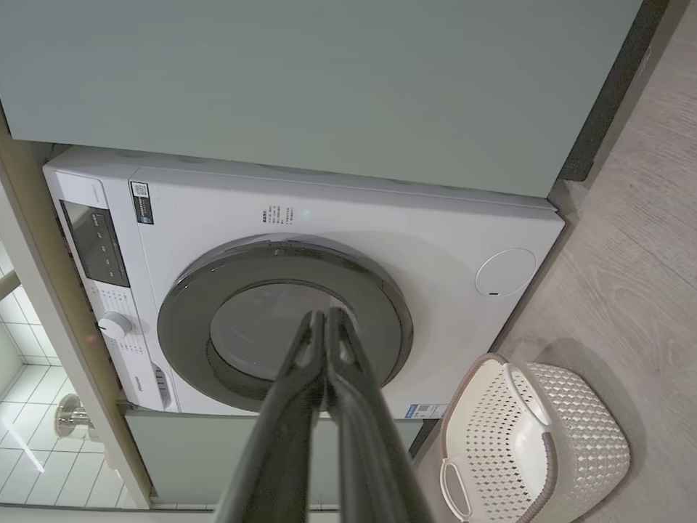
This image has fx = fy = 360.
The range from the camera to the door at (186, 327) is 623 mm.
From the viewpoint, the surface at (384, 372) is farther than the surface at (168, 256) by approximately 199 mm.
Of the two, the surface at (89, 162) and the surface at (132, 501), the farther is the surface at (132, 501).
Measured point to point, the surface at (523, 132) and the door at (186, 327) are 635 mm apart.
